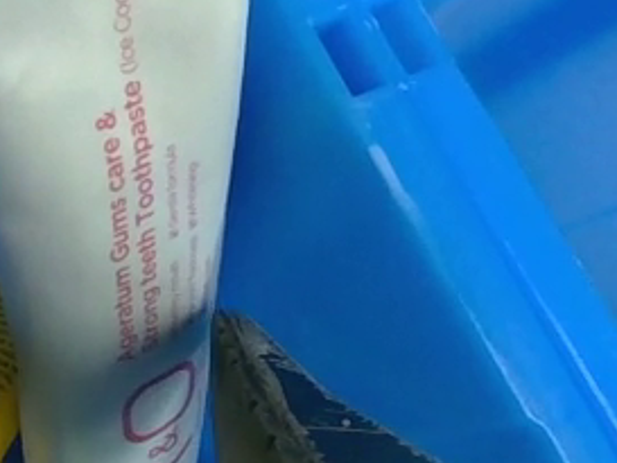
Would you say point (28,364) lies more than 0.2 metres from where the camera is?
no
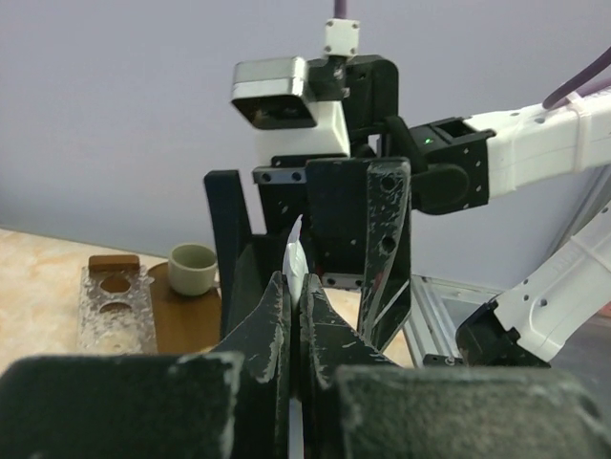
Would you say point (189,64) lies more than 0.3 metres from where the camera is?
yes
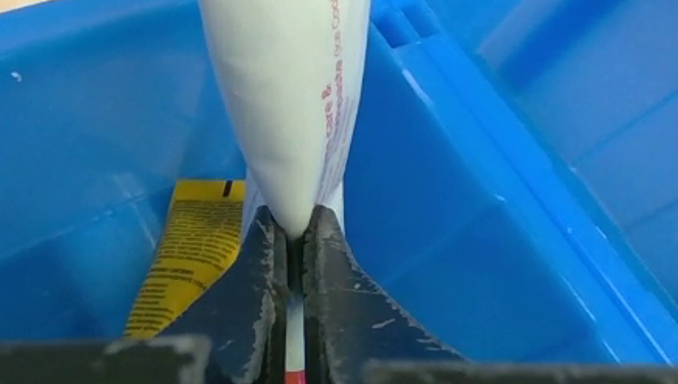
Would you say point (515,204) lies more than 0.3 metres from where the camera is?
no
